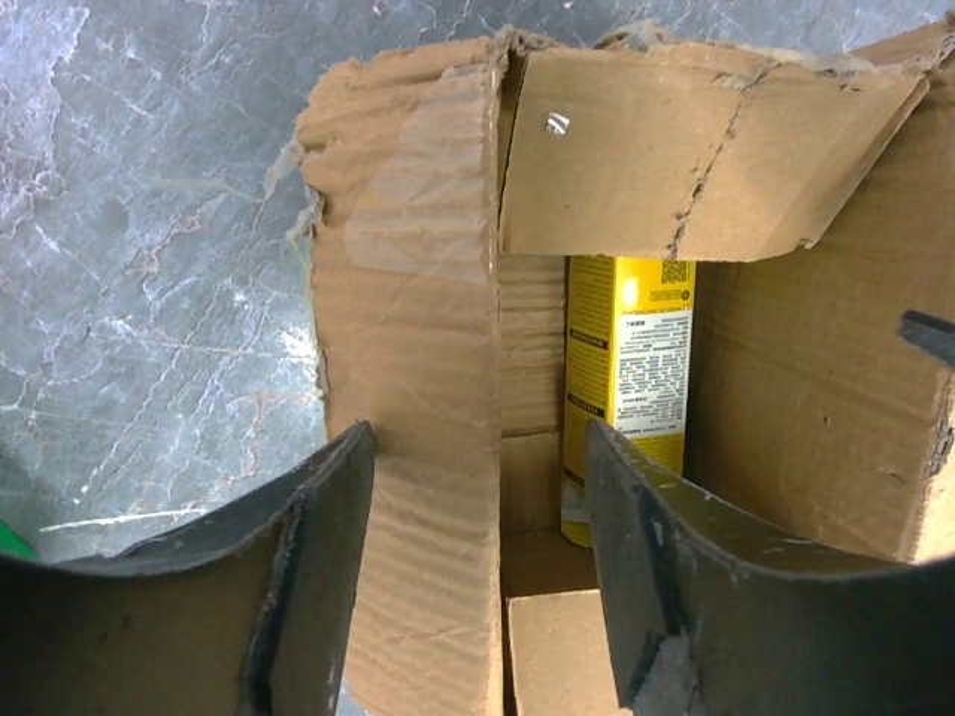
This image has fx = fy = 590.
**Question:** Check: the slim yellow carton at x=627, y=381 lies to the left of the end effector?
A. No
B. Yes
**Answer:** A

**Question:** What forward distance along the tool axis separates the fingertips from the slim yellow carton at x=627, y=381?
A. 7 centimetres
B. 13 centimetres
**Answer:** A

